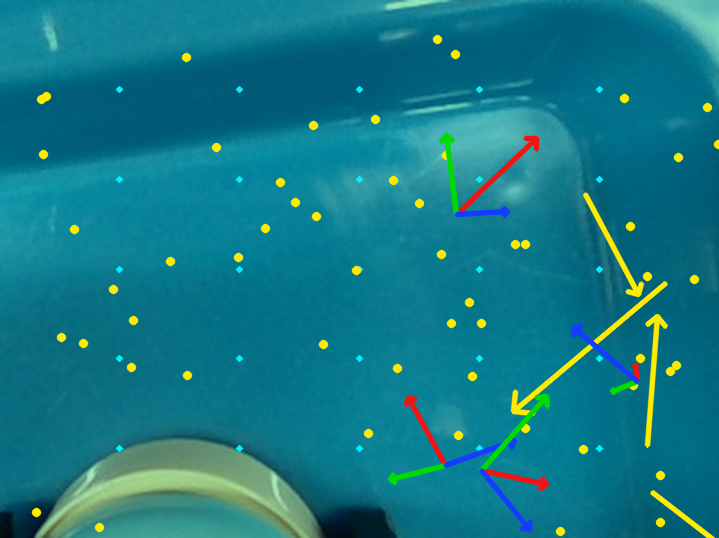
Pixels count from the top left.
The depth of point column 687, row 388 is 14.7 cm.
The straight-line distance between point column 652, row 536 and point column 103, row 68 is 12.4 cm.
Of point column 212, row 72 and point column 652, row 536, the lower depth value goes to point column 212, row 72.
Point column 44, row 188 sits 14.8 cm from the camera.
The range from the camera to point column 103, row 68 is 11.9 cm.
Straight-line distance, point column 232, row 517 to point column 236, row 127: 6.6 cm.
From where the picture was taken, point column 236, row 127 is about 14.7 cm away.
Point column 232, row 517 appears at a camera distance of 13.3 cm.
